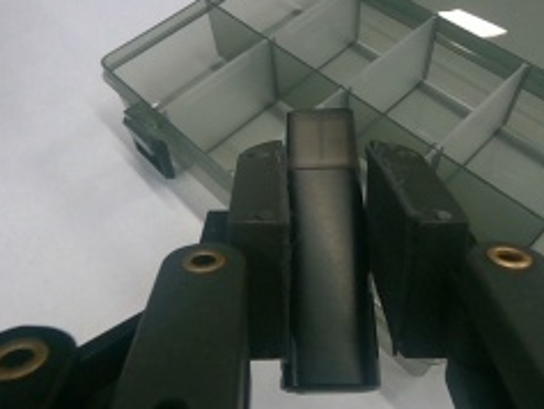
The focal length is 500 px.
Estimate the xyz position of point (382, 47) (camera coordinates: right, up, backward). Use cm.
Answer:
(6.2, 8.8, -27.4)

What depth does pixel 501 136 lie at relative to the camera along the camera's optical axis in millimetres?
240

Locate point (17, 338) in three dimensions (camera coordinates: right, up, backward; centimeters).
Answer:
(-3.3, -1.7, -6.6)

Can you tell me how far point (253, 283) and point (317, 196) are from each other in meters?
0.028

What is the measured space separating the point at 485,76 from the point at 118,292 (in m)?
0.195

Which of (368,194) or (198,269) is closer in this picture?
(198,269)

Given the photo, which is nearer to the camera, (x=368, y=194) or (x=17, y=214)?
(x=368, y=194)

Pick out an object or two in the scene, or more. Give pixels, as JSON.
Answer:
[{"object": "compartment box", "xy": [356, 67]}]

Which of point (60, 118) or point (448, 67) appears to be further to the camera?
point (60, 118)

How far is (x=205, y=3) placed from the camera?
0.835 ft

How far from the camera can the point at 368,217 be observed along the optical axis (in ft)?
0.322

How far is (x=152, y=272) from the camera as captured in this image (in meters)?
0.220

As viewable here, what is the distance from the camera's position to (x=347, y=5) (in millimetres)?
258

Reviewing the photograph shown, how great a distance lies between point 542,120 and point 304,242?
0.181m

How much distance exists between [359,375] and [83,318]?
0.158 metres

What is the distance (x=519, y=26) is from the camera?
0.914 ft

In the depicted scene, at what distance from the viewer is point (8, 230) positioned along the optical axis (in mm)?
240

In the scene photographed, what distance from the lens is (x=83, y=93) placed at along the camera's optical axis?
0.935ft
